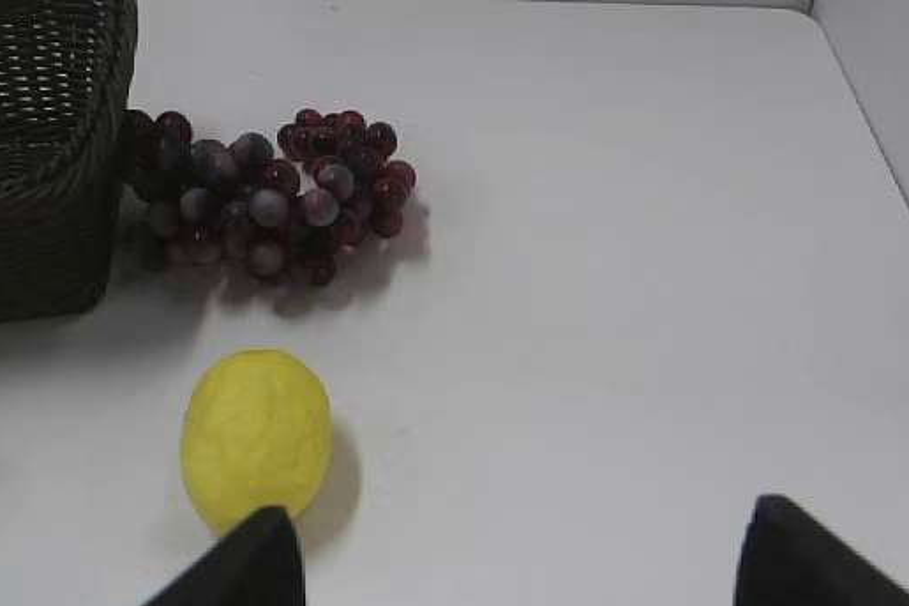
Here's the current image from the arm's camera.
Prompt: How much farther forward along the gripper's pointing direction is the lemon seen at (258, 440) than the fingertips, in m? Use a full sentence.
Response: Depth-wise, along the approach, the lemon seen at (258, 440) lies in front of the fingers by 0.213 m.

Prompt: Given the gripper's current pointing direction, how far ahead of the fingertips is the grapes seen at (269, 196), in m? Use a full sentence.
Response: Ignoring sideways offset, the grapes seen at (269, 196) are ahead of the fingertips along the tool axis by 0.333 m.

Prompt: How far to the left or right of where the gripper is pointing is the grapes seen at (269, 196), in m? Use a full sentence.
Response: The TCP must translate sideways to align with the grapes seen at (269, 196), by 0.120 m left.

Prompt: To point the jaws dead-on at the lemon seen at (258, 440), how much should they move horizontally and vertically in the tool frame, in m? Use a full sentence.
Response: The alignment correction needed for the lemon seen at (258, 440) in the gripper frame is 0.104 m left and 0.089 m down.

